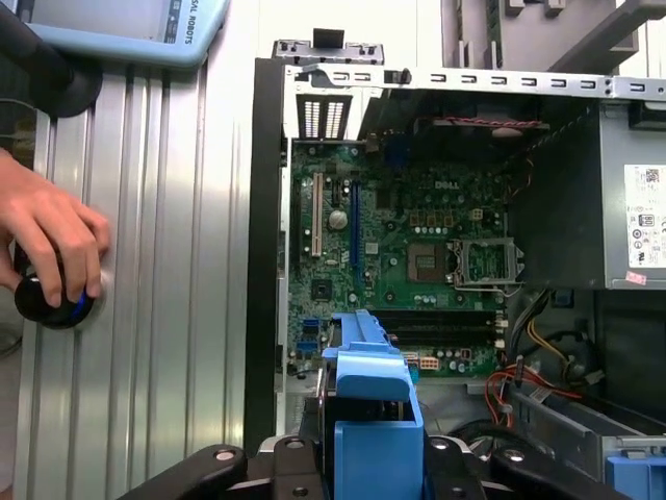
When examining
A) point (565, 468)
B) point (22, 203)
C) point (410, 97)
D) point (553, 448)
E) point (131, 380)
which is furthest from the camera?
point (131, 380)

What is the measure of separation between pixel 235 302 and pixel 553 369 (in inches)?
13.78

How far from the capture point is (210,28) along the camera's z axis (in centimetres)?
42.6

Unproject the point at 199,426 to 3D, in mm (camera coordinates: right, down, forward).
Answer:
(-141, 181, 433)

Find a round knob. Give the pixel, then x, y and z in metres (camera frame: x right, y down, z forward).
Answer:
(31, 302), at (-0.282, 0.044, 0.381)

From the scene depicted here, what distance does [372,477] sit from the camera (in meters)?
0.101

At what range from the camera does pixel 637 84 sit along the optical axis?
0.971 feet

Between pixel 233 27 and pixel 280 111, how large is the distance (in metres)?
0.251

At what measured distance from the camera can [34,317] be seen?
1.258 ft

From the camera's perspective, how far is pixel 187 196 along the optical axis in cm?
44.7

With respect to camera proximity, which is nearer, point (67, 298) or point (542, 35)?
point (67, 298)

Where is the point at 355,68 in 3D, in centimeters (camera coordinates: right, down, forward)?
(1.6, -13.0, 28.5)

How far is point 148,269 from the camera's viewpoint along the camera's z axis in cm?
44.0

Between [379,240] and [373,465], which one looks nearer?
[373,465]

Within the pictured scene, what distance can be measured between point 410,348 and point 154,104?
15.03 inches

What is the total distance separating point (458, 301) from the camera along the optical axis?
43.5cm

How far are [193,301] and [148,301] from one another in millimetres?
47

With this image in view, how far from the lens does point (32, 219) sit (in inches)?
14.65
